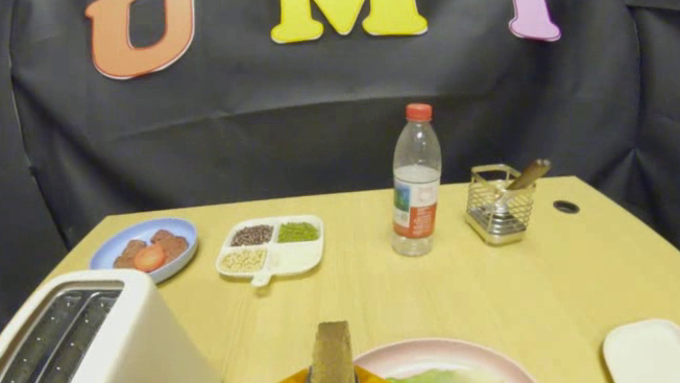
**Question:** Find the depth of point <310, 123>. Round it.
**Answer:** 0.75 m or so.

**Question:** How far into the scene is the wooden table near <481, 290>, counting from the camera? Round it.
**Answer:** Estimated at 0.38 m.

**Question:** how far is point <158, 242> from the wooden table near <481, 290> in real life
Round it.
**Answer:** Best guess: 0.51 m.

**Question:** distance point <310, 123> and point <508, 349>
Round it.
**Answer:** roughly 0.64 m

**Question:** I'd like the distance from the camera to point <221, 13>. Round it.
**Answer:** That's 0.63 m.

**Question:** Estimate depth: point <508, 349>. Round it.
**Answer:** Its depth is about 0.28 m.

